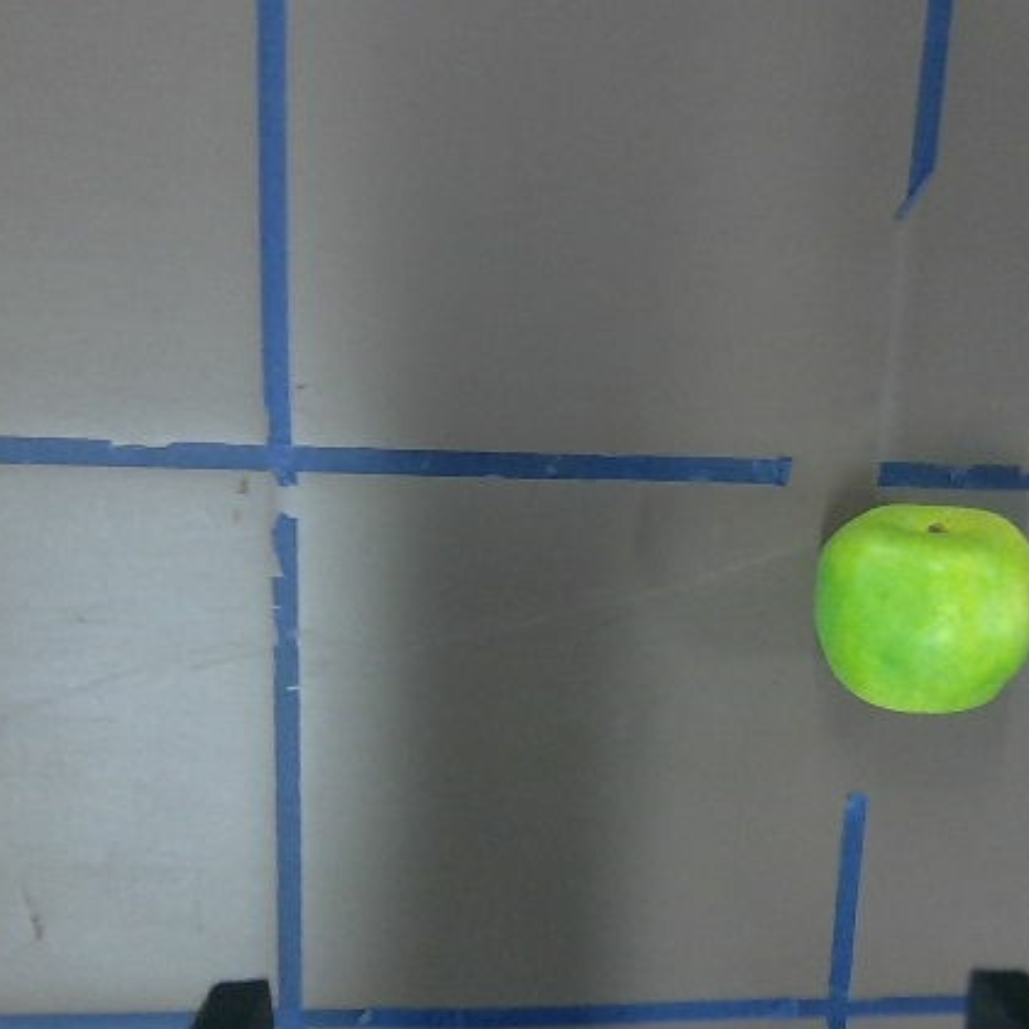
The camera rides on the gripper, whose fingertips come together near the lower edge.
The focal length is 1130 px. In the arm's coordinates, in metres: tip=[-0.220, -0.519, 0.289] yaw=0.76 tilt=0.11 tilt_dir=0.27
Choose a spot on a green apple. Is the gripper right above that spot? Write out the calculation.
Green apple: at (927, 587)
Where the gripper would land: (487, 614)
Error right in the picture: about 0.149 m
Error up in the picture: about 0.017 m
Picture right, in the arm's axes = (cos(yaw), sin(yaw)) = (cos(0.76), sin(0.76)) = (0.725, 0.689)
Picture up, in the arm's axes = (-sin(yaw), cos(yaw)) = (-0.689, 0.725)
Move = error right * picture right + error up * picture up = 0.149 * (0.725, 0.689) + 0.017 * (-0.689, 0.725) = (0.096, 0.115) m
New position = tip + move = (-0.220, -0.519) + (0.096, 0.115) = (-0.124, -0.404) m
Length of the move = sqrt(0.096^2 + 0.115^2) = 0.150 m
Lined up (within 0.02 m)? 0.150 >= 0.02, so no
